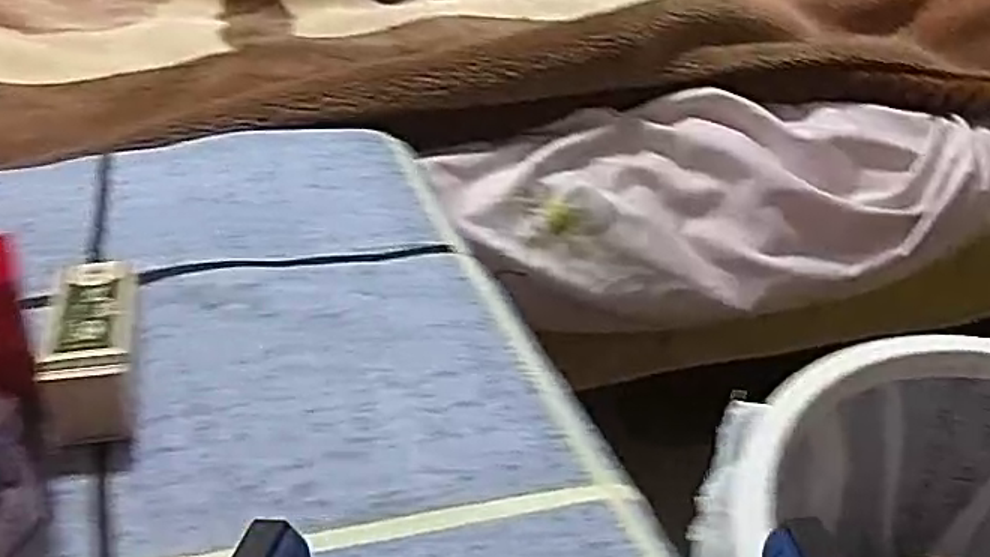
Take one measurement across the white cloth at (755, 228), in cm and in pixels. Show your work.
Physical span ~ 17.1 cm
Edge pixels: (734, 95), (769, 311)
Apparent span = sqrt((769 - 734)**2 + (311 - 95)**2) = 219 px
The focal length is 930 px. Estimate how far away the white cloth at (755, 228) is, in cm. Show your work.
Distance from the camera = focal length * physical span / apparent span = 930 * 17.1 / 219 = 72.6 cm
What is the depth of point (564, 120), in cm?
66.6
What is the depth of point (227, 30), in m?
0.77
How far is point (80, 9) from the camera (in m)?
0.83
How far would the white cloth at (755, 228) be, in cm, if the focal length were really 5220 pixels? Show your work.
Distance from the camera = focal length * physical span / apparent span = 5220 * 17.1 / 219 = 407.6 cm
